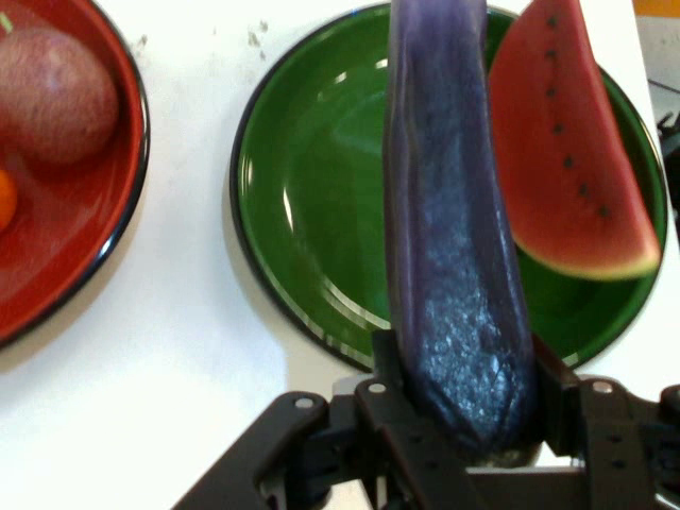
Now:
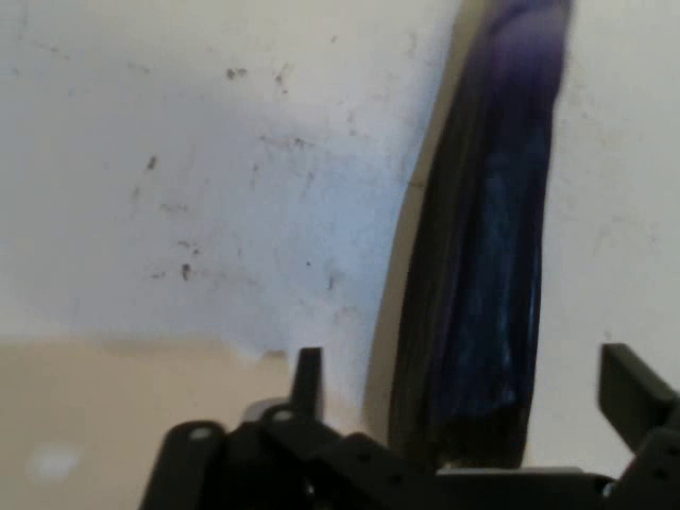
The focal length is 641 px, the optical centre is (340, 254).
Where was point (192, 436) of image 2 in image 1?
on the gripper
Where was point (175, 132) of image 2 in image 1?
out of view
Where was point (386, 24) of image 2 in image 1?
out of view
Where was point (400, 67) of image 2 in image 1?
out of view
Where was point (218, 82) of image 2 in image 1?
out of view
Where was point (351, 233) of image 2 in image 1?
out of view
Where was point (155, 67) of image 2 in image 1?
out of view
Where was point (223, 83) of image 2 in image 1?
out of view
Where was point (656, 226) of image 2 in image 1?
out of view
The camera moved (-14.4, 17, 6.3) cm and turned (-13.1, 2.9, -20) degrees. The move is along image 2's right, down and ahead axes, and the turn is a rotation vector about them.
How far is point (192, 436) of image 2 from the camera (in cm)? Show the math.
In image 1: it moves with the camera, so can't triangulate
Depth ≈ 12.1 cm
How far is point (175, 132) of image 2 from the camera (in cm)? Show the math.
In image 1: out of view, so can't triangulate
Depth ≈ 21.4 cm
